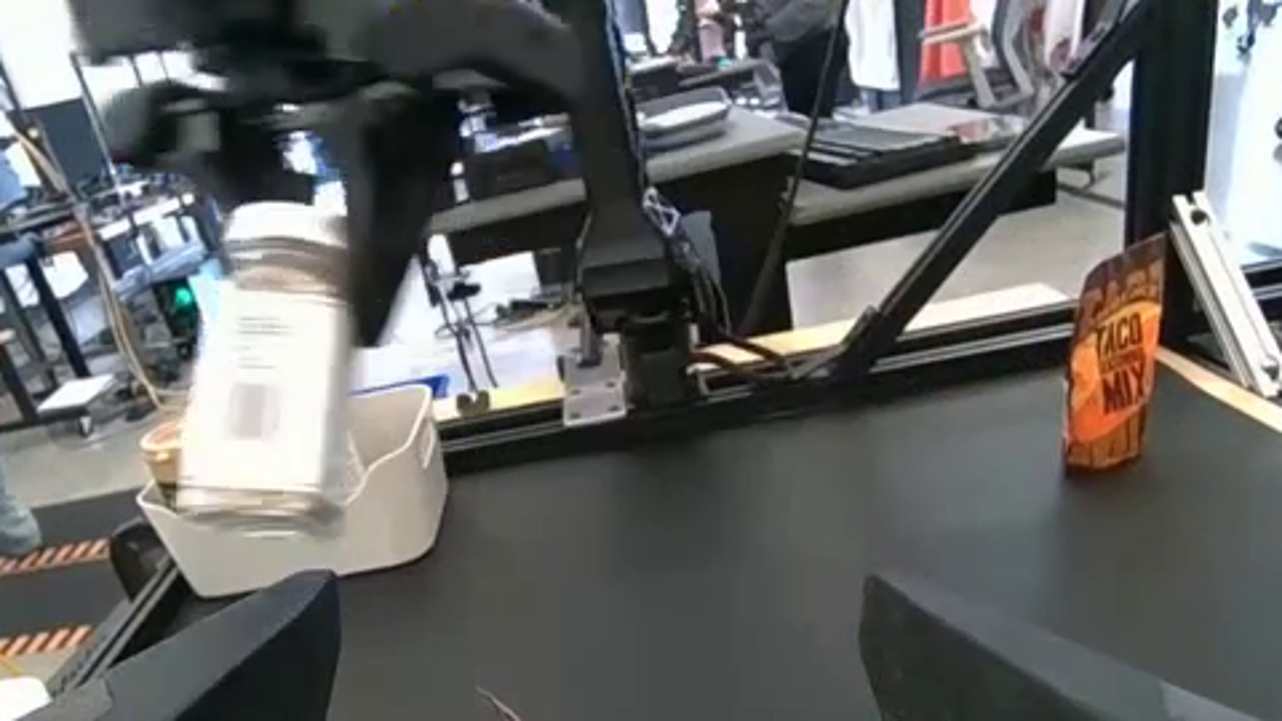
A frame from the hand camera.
Based on the photo, the length of the orange taco sachet at (1115, 343) is estimated at 123 mm.
To grasp the orange taco sachet at (1115, 343), the gripper must open about 46 mm.
The orange taco sachet at (1115, 343) has a depth from the camera of 473 mm.
